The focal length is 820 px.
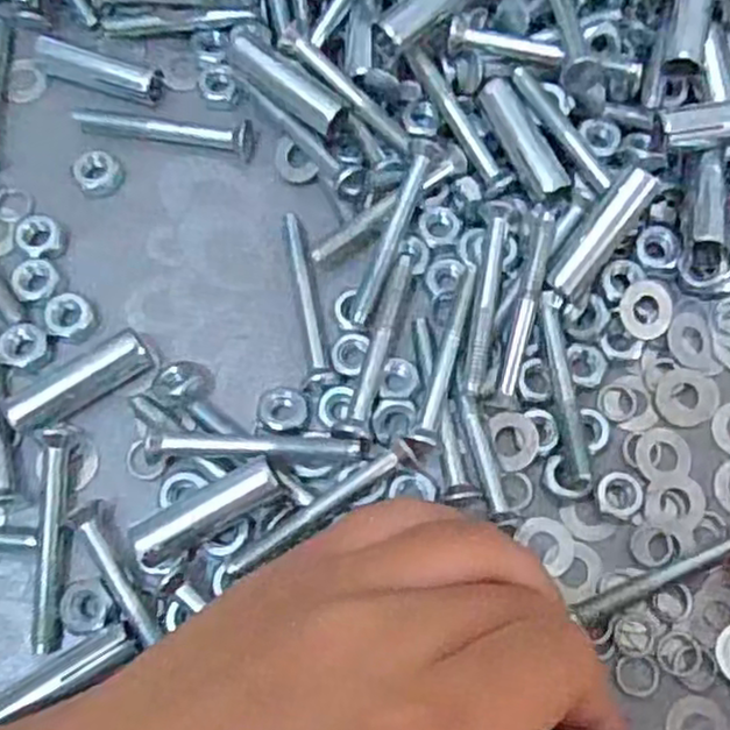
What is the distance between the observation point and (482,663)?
14.7 cm

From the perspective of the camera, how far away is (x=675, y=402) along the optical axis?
22.6 centimetres

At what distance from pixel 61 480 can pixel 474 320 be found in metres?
0.119

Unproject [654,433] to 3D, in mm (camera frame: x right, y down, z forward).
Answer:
(82, 20, 225)

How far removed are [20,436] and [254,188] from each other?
99 millimetres

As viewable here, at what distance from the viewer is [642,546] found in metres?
0.214

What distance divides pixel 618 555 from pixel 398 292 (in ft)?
0.311

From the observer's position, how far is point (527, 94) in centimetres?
24.0

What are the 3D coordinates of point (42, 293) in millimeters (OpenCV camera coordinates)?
(-92, -20, 243)

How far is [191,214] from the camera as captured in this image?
0.254 meters

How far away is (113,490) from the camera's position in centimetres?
22.4

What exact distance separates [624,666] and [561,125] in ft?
0.497

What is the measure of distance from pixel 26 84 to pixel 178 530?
15.7 cm

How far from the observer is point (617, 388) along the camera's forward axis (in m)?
0.230

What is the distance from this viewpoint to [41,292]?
243mm

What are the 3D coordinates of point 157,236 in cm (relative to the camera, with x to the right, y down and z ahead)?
(-6.1, -3.8, 25.1)

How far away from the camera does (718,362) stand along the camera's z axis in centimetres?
23.1
